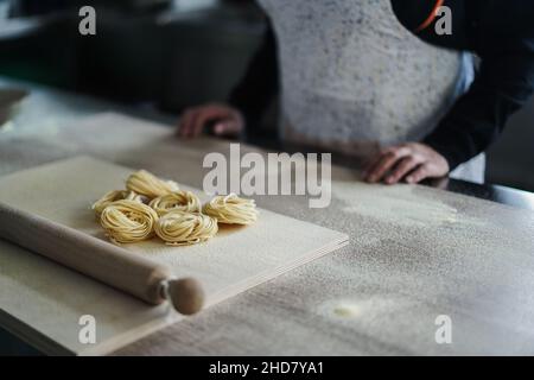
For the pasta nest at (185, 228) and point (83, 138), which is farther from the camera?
Farther: point (83, 138)
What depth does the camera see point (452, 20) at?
I'd estimate 141.2 cm.
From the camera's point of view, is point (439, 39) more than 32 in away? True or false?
True
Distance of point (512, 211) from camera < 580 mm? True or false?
False
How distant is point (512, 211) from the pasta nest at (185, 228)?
Roughly 40.7 cm in a straight line.
